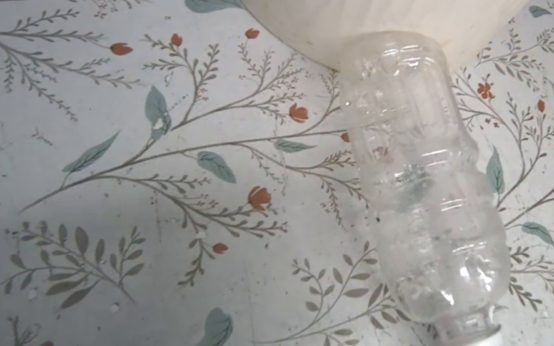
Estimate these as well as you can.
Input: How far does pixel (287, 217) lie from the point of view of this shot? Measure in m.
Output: It's roughly 0.226 meters from the lens.
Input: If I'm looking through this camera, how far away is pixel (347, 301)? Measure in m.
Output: It's about 0.213 meters away.
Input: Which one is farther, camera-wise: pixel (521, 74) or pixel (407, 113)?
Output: Pixel (521, 74) is the more distant one.
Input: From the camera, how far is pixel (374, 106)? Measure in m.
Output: Looks like 0.197 meters.
